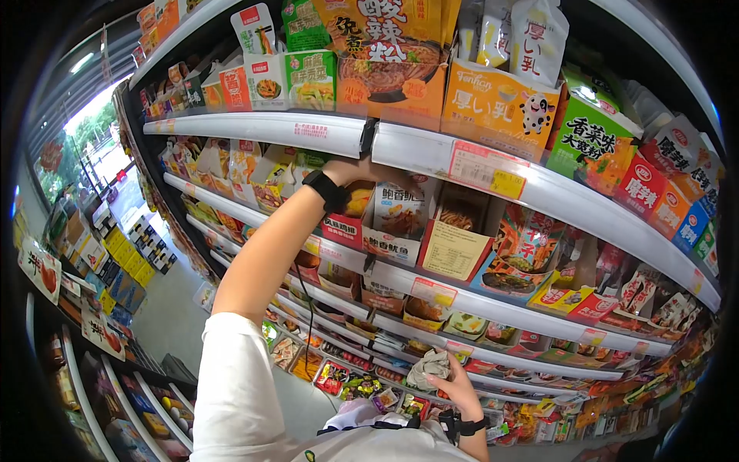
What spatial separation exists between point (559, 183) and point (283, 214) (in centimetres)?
28.5

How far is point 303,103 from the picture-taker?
239 mm

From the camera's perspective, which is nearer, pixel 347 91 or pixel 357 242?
pixel 347 91

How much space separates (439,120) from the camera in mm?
197

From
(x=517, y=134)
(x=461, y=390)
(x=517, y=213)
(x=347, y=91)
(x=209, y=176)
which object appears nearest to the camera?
(x=517, y=134)

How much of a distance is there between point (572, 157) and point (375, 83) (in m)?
0.19

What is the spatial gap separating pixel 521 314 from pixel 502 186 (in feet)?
0.82

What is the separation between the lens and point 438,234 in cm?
29.4

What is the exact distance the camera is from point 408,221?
1.231 ft

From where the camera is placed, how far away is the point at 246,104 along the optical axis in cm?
26.5

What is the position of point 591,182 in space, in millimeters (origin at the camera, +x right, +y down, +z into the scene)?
(202, -46, 147)

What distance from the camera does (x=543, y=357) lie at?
1.346 feet

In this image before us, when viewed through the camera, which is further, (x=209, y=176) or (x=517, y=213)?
(x=209, y=176)

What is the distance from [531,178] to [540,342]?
1.596 ft

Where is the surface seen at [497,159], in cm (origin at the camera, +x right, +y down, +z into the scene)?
(10.6, -6.3, 18.0)

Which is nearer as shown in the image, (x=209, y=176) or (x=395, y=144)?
(x=395, y=144)

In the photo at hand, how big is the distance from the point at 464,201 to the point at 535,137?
0.815 ft

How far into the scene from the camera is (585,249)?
27.4cm

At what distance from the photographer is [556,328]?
0.29 metres

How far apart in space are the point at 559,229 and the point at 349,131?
306 millimetres

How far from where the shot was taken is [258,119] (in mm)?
264

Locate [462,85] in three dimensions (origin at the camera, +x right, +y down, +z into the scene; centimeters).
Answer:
(7.3, -12.2, 16.0)

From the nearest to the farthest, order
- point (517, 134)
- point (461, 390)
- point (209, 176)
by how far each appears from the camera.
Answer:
point (517, 134), point (461, 390), point (209, 176)
